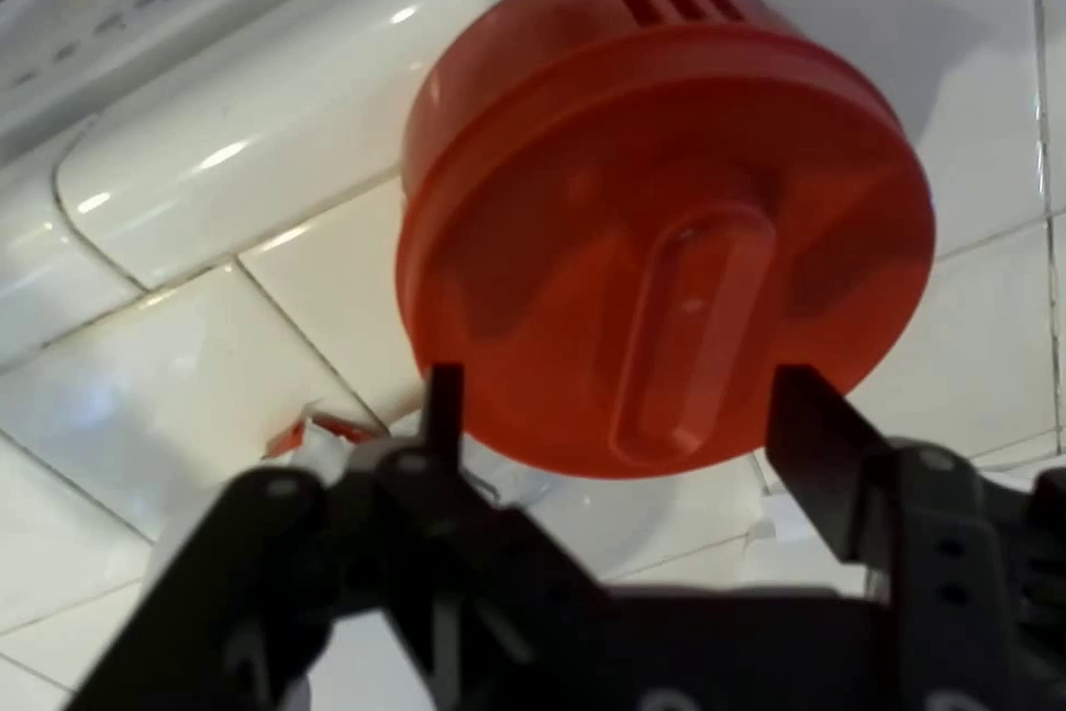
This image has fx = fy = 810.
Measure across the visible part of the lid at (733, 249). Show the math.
Real size ≈ 11.8 cm
Edges: (398, 261), (932, 242)
Size in the image = √((932 - 398)² + (261 - 242)²) = 534 px
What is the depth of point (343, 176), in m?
0.22
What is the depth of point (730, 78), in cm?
14.8
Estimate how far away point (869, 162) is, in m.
0.16
